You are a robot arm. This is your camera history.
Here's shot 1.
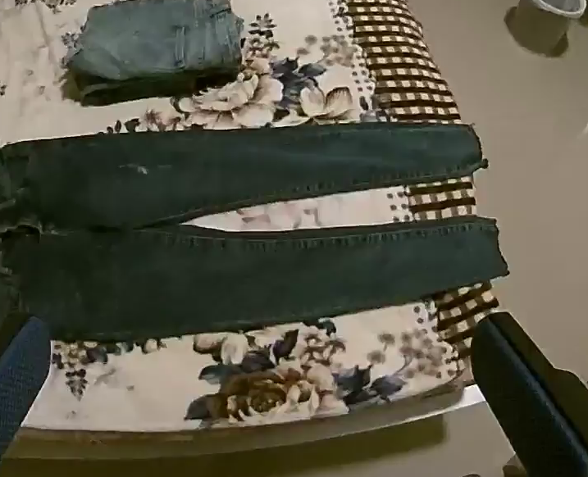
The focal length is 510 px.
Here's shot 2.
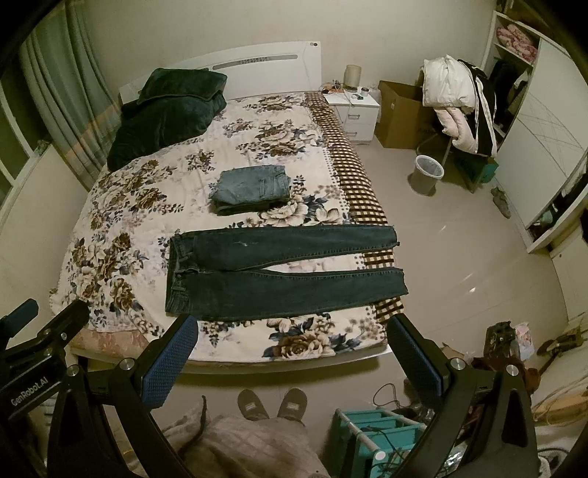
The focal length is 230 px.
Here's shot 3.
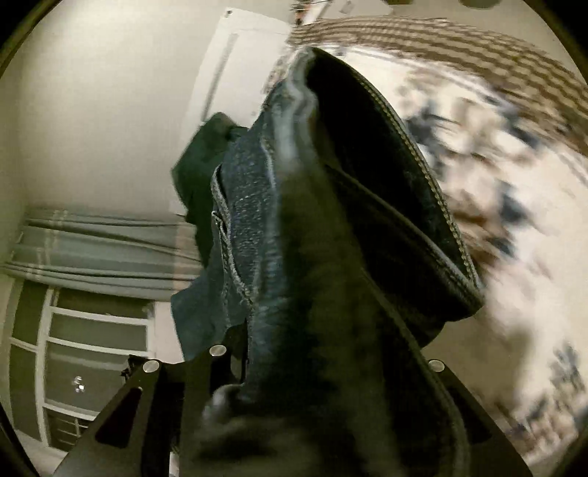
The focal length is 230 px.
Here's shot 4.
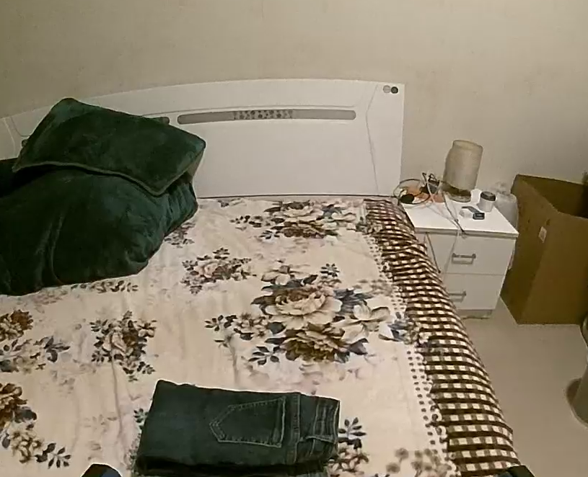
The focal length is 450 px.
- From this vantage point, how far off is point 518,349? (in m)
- Estimated at 1.506 meters.
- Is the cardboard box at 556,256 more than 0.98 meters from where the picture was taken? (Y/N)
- Y.
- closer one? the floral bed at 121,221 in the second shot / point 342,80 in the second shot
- The floral bed at 121,221 in the second shot.
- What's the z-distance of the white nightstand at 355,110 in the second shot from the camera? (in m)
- I'd say 1.388 meters.
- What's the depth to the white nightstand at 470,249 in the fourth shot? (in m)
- Around 1.506 meters.
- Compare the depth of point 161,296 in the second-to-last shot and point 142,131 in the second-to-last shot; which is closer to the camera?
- That would be point 142,131 in the second-to-last shot.
